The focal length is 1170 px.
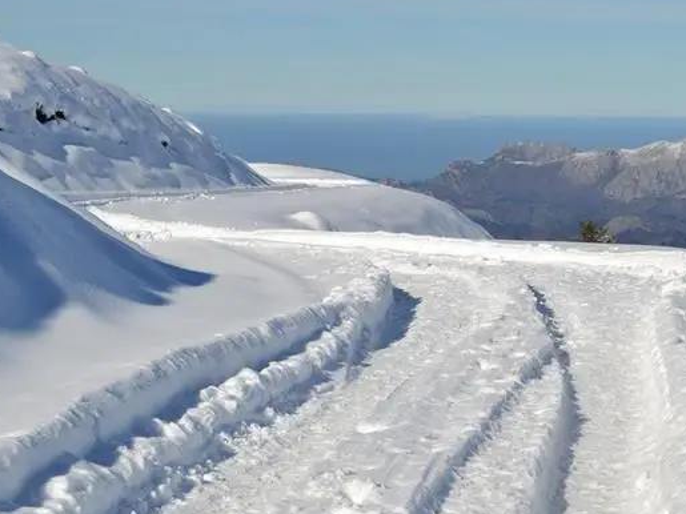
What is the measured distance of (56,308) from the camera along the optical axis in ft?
41.1

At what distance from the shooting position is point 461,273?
2179 centimetres

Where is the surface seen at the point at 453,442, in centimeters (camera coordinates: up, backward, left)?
(-149, -937, -89)

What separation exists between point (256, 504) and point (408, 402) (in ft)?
10.4

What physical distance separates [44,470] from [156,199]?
29908 millimetres

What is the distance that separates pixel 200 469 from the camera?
28.8 ft

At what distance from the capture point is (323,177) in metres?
62.4

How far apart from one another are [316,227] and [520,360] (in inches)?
859

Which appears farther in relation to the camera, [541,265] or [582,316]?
[541,265]

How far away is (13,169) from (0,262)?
19.1ft

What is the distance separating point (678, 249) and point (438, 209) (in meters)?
16.0

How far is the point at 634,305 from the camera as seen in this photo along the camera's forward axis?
18.6 meters

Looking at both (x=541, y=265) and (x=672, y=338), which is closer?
(x=672, y=338)

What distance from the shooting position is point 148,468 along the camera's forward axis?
8.39m

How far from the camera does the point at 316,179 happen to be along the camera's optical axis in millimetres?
61936

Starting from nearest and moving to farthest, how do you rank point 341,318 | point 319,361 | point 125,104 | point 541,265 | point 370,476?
point 370,476
point 319,361
point 341,318
point 541,265
point 125,104

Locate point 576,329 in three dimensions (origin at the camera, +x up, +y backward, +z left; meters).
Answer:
(-1.00, -16.07, -3.21)

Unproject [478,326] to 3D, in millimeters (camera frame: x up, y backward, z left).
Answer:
(-930, -15561, -1807)

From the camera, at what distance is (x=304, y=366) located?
39.8 feet

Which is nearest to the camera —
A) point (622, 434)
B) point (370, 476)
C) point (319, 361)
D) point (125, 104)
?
point (370, 476)

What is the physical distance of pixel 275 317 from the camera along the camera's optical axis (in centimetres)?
1384

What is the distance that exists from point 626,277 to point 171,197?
19342 millimetres

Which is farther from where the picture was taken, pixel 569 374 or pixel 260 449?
pixel 569 374
